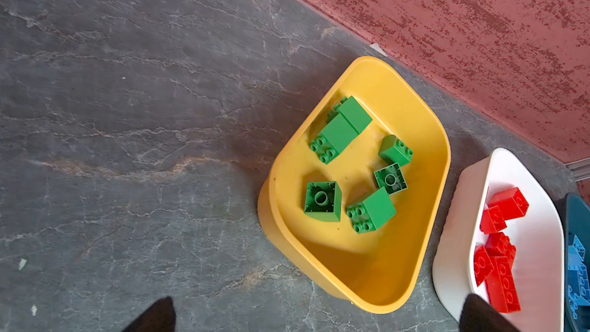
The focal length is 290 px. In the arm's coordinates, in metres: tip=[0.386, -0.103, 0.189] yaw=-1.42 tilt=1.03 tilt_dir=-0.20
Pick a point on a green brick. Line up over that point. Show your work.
Green brick: pixel (322, 205)
Spot straight below the gripper: (205, 310)
Gap right in the image ≈ 0.096 m
Gap up in the image ≈ 0.087 m
Image right, in the arm's axes = (cos(yaw), sin(yaw)) = (cos(-1.42), sin(-1.42)) = (0.150, -0.989)
Image up, in the arm's axes = (-sin(yaw), cos(yaw)) = (0.989, 0.150)
Move = gap right · image right + gap up · image up = 0.096 · (0.150, -0.989) + 0.087 · (0.989, 0.150) = (0.100, -0.082) m
Goal = tip + move = (0.386, -0.103) + (0.100, -0.082) = (0.486, -0.185) m
Distance to move = √(0.100² + (-0.082)²) = 0.129 m
Lined up to begin with (within 0.02 m)? 0.129 ≥ 0.02, so no
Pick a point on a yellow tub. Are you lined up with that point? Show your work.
Yellow tub: pixel (365, 268)
Spot straight below the gripper: (205, 310)
Gap right in the image ≈ 0.156 m
Gap up in the image ≈ 0.034 m
Image right, in the arm's axes = (cos(yaw), sin(yaw)) = (cos(-1.42), sin(-1.42)) = (0.150, -0.989)
Image up, in the arm's axes = (-sin(yaw), cos(yaw)) = (0.989, 0.150)
Move = gap right · image right + gap up · image up = 0.156 · (0.150, -0.989) + 0.034 · (0.989, 0.150) = (0.057, -0.149) m
Goal = tip + move = (0.386, -0.103) + (0.057, -0.149) = (0.443, -0.252) m
Distance to move = √(0.057² + (-0.149)²) = 0.160 m
Lined up (within 0.02 m)? 0.160 ≥ 0.02, so no
